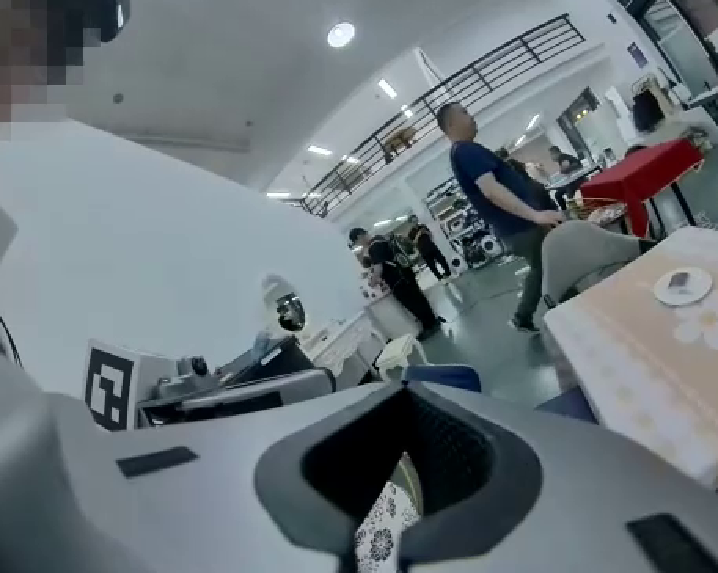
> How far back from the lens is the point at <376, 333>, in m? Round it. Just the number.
2.52
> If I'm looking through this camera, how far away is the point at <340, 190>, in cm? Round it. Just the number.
566
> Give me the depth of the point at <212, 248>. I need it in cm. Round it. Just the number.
201
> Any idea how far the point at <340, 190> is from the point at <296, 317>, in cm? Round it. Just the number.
425
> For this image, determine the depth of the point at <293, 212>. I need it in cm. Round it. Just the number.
308
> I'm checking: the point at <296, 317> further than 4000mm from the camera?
No
